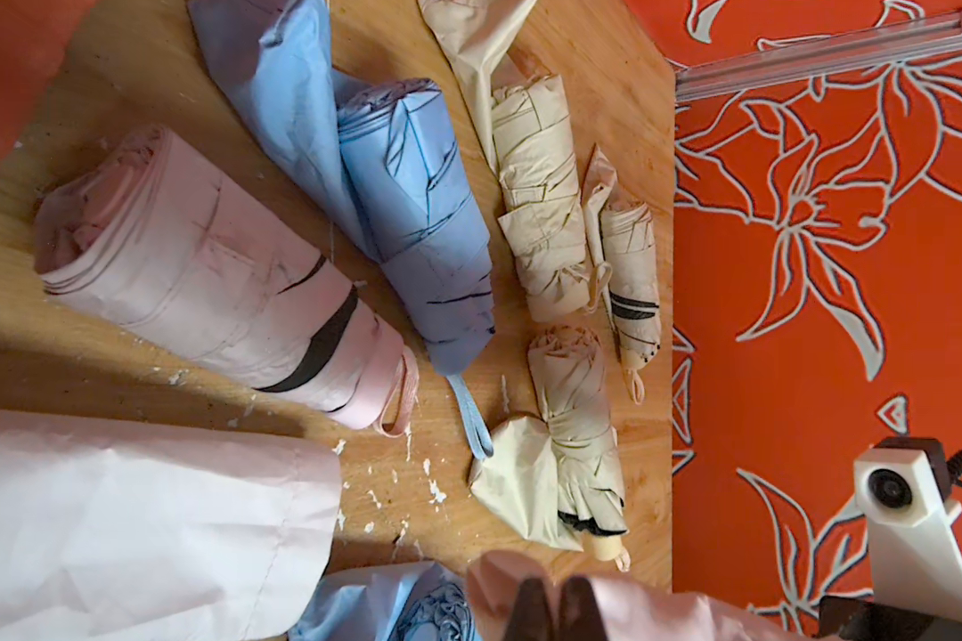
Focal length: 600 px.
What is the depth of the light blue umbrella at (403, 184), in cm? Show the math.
Physical span ~ 7.7 cm
Opposite edges: (340, 228), (458, 146)
Apparent span = sqrt((458 - 340)**2 + (228 - 146)**2) = 144 px
Distance = focal length * physical span / apparent span = 600 * 7.7 / 144 = 32.1 cm
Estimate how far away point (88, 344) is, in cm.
22.5
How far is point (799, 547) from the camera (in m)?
0.751
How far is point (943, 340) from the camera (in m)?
0.709
